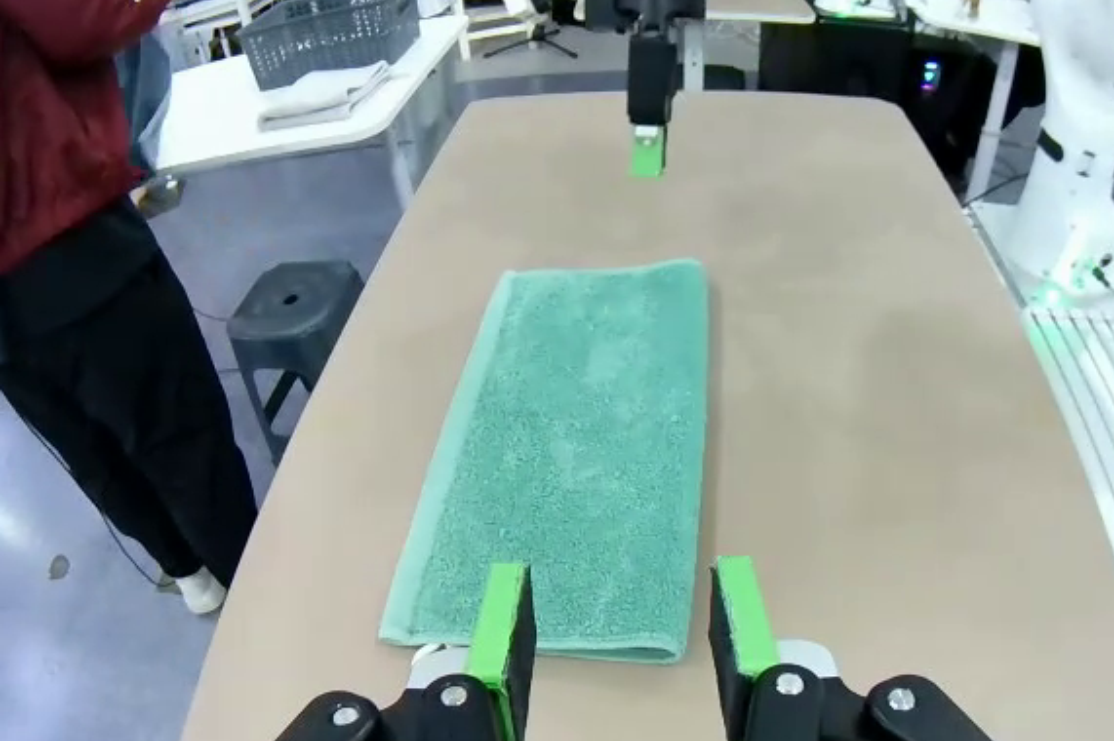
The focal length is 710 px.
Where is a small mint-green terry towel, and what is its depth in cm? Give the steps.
Location: (566, 468)
Edge pixels: (438, 445), (701, 464)
Size in pixels = sqrt((701 - 438)^2 + (464 - 445)^2) = 264 px
True size ≈ 18.4 cm
Depth = focal length * true size / size in pixels = 710 * 18.4 / 264 = 49.5 cm
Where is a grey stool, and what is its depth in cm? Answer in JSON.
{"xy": [283, 326], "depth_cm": 133.3}
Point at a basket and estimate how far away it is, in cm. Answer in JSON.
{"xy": [348, 28], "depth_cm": 103.0}
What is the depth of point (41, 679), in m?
1.19
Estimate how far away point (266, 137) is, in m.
0.93
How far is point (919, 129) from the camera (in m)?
2.30
